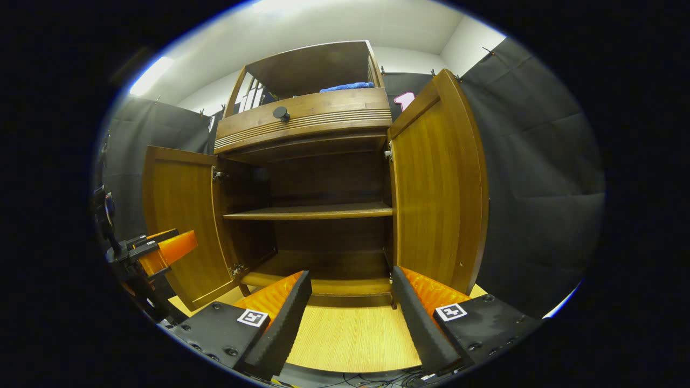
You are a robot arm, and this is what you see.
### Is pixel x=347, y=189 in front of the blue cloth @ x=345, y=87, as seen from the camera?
no

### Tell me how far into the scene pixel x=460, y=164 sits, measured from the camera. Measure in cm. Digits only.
14.2

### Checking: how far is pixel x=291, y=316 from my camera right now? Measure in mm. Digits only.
79

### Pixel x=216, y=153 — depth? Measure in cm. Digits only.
42.3

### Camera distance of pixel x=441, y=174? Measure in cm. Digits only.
18.9

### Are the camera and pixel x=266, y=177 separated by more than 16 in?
yes

